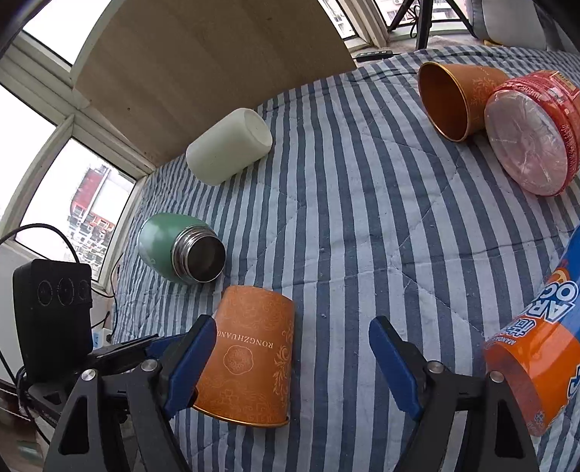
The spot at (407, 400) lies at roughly 5.8 cm from the camera.
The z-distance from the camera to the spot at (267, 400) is 10.4 cm.
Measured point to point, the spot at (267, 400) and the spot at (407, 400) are 7.8 cm apart.
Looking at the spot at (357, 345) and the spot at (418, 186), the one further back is the spot at (418, 186).
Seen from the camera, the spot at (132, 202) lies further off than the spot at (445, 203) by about 45.8 cm.
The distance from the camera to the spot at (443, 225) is 14.1 cm.
